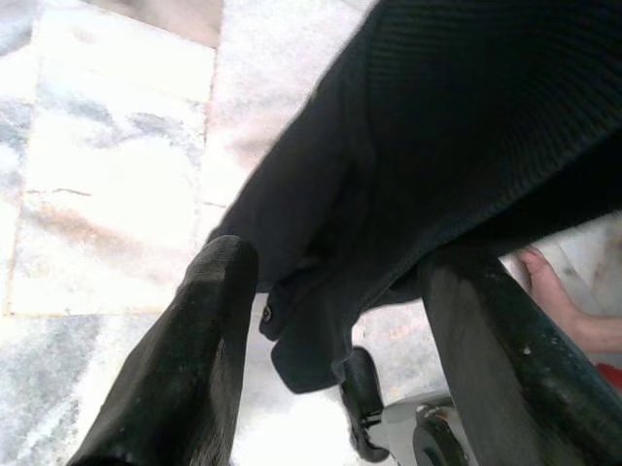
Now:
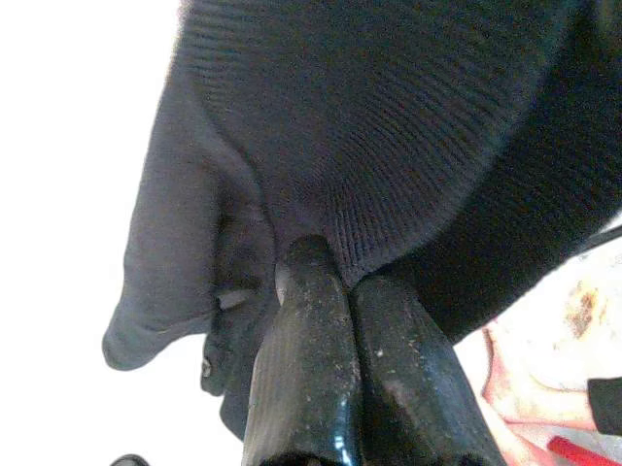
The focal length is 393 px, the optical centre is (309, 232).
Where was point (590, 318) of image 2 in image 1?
out of view
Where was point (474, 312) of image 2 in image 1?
on the gripper
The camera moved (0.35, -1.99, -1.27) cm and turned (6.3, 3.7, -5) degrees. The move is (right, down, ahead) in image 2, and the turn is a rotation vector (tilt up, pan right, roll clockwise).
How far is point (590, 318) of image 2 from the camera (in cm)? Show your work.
In image 1: out of view, so can't triangulate
Depth by eye ≈ 92.3 cm
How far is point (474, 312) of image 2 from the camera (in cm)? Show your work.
In image 1: it moves with the camera, so can't triangulate
Depth by eye ≈ 9.2 cm
